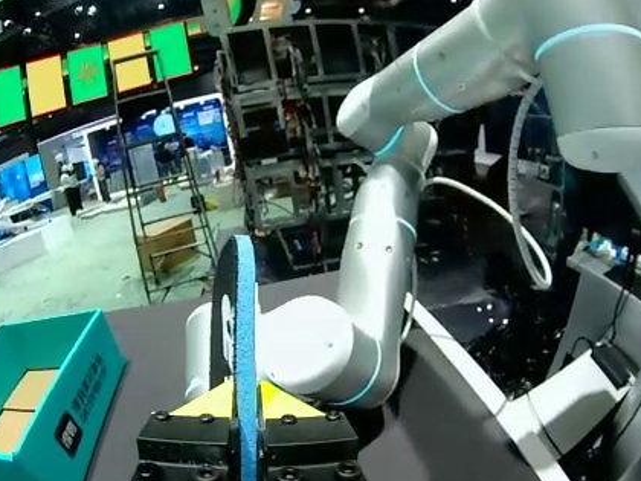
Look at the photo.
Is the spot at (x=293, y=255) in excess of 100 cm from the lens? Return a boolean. true
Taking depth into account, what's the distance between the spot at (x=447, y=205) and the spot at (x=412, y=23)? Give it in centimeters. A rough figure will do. 148 cm
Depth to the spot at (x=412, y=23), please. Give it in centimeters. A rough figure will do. 183 cm
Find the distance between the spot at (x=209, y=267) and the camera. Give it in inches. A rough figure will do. 115 in
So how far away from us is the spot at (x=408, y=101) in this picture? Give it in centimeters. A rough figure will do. 38 cm
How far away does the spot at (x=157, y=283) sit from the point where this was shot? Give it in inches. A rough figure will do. 104 in
